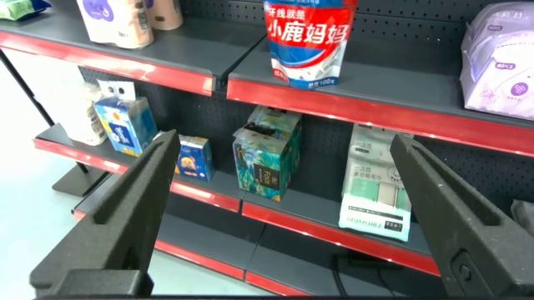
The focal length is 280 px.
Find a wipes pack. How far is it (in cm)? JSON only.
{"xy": [309, 23], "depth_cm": 43.0}
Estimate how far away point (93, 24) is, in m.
0.584
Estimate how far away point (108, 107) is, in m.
0.770
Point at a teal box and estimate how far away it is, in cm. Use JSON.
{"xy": [125, 116], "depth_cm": 76.7}
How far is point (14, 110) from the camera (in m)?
1.707
